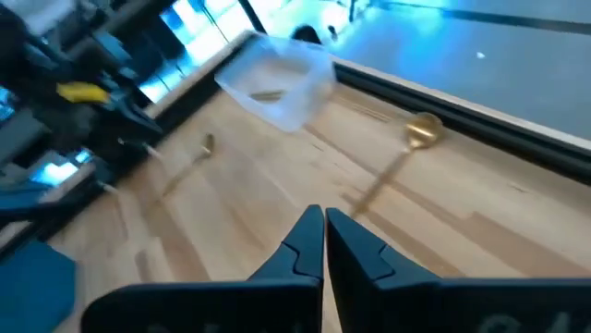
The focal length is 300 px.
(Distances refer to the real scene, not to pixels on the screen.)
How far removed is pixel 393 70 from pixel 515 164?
5.207 feet

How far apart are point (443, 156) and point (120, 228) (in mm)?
499

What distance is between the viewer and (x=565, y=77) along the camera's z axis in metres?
1.261

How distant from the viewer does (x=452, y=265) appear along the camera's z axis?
0.848 ft

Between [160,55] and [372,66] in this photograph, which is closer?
[372,66]

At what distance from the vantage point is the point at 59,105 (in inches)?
13.68

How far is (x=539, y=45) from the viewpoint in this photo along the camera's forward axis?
1.405m

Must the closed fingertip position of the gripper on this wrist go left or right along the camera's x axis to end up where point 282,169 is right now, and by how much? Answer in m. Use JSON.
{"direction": "left", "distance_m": 0.037}

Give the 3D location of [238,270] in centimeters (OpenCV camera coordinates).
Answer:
(-7.3, 12.0, 34.9)

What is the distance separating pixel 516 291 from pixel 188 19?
368.2cm

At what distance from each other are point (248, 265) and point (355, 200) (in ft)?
0.475

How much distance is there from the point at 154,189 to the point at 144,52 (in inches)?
112.28

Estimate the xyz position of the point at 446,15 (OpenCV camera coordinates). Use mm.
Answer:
(885, -928, 1820)

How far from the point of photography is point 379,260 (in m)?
0.066

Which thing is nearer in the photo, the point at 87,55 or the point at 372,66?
the point at 87,55

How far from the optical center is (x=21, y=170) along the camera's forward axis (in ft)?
2.659

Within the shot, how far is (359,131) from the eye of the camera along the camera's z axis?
1.297ft

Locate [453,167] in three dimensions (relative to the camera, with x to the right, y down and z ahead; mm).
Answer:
(158, 1, 310)

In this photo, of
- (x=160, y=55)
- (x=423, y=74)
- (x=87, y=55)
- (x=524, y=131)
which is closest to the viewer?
(x=524, y=131)

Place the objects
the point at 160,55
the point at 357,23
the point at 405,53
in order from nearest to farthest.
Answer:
the point at 405,53, the point at 357,23, the point at 160,55

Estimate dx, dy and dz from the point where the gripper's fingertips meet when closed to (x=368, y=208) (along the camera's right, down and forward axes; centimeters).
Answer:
(6.2, 2.6, 21.6)

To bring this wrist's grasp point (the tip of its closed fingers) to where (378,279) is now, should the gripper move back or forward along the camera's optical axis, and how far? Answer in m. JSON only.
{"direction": "back", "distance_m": 0.050}

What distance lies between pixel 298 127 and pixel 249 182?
0.109 m

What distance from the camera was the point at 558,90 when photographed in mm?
1242

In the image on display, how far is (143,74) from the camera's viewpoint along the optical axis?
290.5 cm

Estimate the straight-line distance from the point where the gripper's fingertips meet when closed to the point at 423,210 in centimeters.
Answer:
22.0

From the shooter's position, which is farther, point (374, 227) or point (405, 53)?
point (405, 53)
